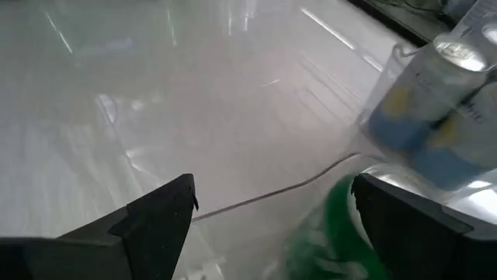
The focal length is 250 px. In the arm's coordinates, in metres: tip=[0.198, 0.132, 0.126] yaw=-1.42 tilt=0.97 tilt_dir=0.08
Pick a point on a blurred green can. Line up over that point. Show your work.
Blurred green can: at (334, 232)
Spot straight below the gripper: (247, 253)
Offset right in the image ≈ 0.038 m
Offset up in the image ≈ -0.011 m, ignoring height (the point only appears above the landing spot because of the viewpoint)
Image right, in the arm's axes = (cos(yaw), sin(yaw)) = (cos(-1.42), sin(-1.42)) = (0.150, -0.989)
Image up, in the arm's axes = (-sin(yaw), cos(yaw)) = (0.989, 0.150)
Move = offset right × image right + offset up × image up = 0.038 × (0.150, -0.989) + (-0.011) × (0.989, 0.150) = (-0.005, -0.039) m
New position = tip + move = (0.198, 0.132) + (-0.005, -0.039) = (0.193, 0.093) m
Distance to move = √((-0.005)² + (-0.039)²) = 0.039 m
Lined up before moving (within 0.02 m)? 0.039 ≥ 0.02, so no
